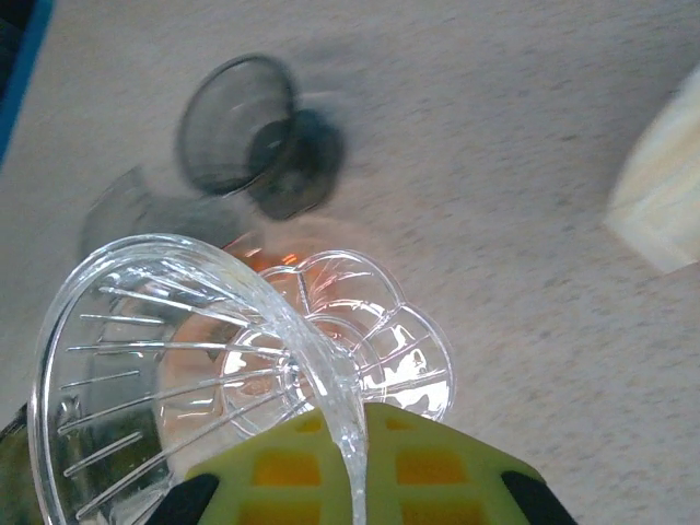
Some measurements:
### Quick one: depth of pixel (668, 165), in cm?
19.9 cm

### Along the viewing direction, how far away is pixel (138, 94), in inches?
19.2 in

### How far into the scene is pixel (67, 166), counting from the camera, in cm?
52.1 cm

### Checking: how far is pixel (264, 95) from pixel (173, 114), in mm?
189 mm

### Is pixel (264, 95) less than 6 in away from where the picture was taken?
no

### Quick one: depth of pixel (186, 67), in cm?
46.0 cm

